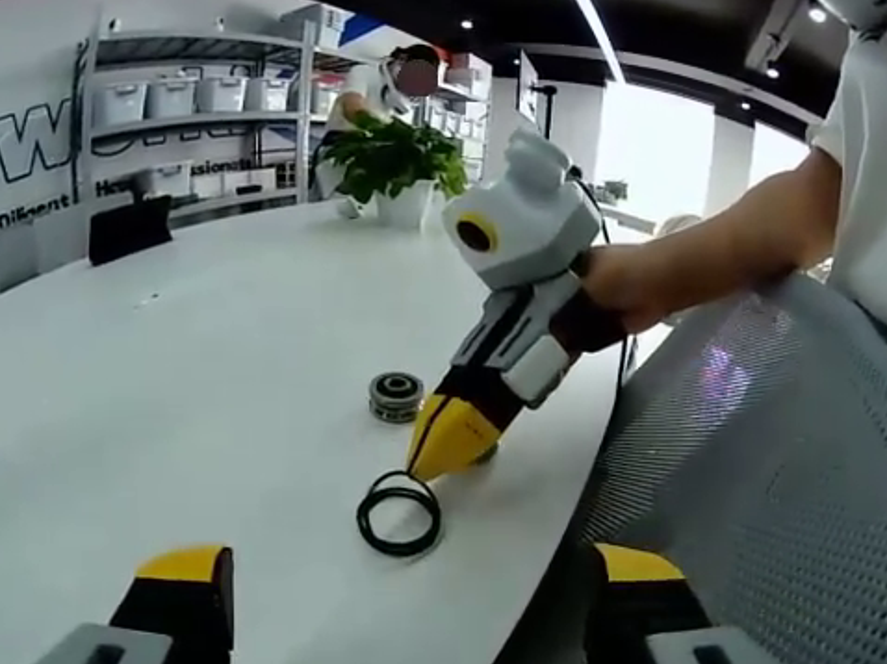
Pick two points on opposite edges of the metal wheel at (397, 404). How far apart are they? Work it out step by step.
Actual size: about 4.0 cm
Edges: (397, 371), (397, 423)
Size in the image = 423 - 371 = 52 px
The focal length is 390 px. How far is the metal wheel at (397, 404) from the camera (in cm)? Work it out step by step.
Depth = focal length * actual size / size in the image = 390 * 4.0 / 52 = 30.0 cm
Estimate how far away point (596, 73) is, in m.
4.06
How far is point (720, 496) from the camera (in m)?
0.18
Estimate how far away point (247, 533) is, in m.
0.19
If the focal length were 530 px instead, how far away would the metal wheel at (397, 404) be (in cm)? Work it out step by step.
Depth = focal length * actual size / size in the image = 530 * 4.0 / 52 = 40.8 cm
